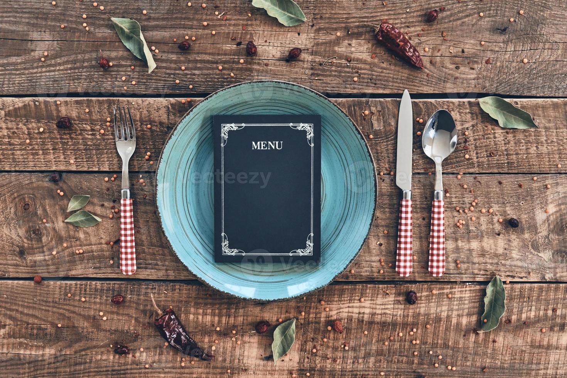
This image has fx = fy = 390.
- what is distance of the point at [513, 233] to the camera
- Roughly 49.8 centimetres from the viewpoint.
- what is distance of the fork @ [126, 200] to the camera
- Roughly 47.5 centimetres from the viewpoint.
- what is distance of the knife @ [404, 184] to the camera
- Roughly 47.9 centimetres from the viewpoint.
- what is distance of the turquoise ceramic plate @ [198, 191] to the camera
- Roughly 48.2 centimetres from the viewpoint.
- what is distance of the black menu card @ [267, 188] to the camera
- Roughly 47.6 centimetres from the viewpoint.
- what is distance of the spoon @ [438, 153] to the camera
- Roughly 48.5 centimetres from the viewpoint.
